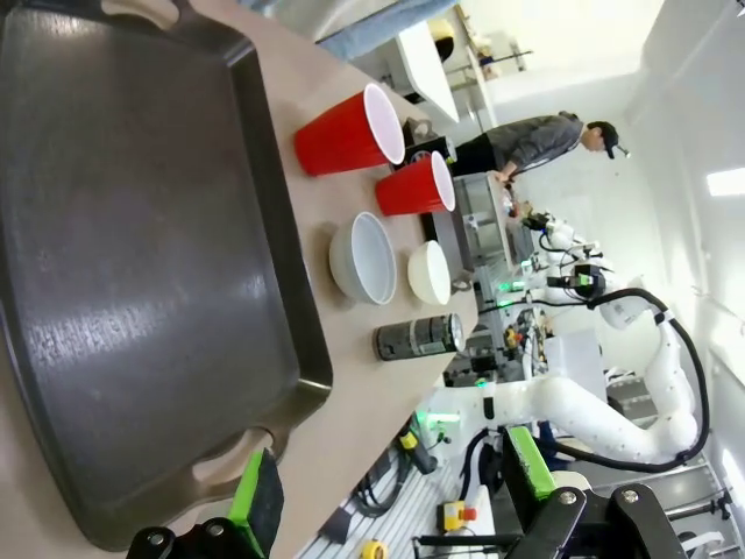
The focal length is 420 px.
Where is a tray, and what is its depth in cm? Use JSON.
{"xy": [164, 334], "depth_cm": 28.9}
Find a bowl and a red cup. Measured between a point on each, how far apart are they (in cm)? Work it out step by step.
Bowl: pixel (368, 239), depth ≈ 51.7 cm
Red cup: pixel (357, 134), depth ≈ 42.0 cm
Gap in the image plane ≈ 10.0 cm
Depth gap = 51.7 - 42.0 = 9.7 cm
Distance = sqrt(gap in the image plane^2 + depth gap^2) = sqrt(10.0^2 + 9.7^2) = 13.9 cm
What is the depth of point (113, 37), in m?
0.257
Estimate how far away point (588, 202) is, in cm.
370.1
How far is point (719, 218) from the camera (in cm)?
260.2
